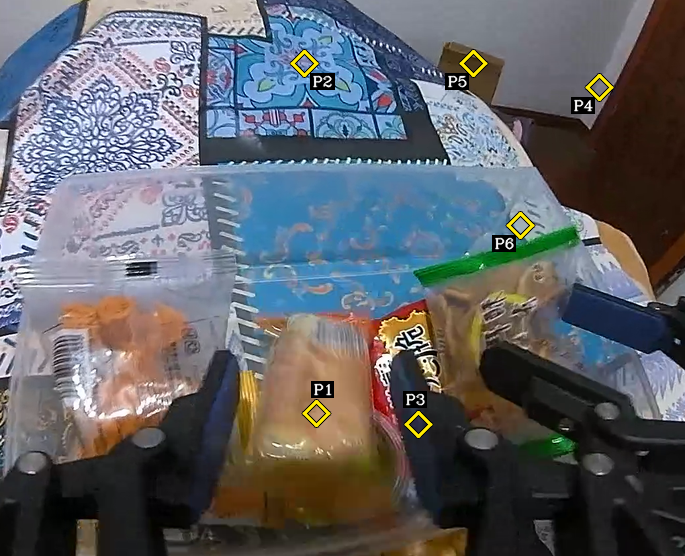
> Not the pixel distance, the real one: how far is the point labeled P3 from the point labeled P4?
88.0 inches.
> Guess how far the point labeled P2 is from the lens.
14.3 inches.
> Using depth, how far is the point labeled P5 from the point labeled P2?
36.5 inches.
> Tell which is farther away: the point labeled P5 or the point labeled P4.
The point labeled P4.
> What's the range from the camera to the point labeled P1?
4.9 inches.
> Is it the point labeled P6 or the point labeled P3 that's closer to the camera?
The point labeled P3.
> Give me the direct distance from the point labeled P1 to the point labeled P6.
10.1 inches.
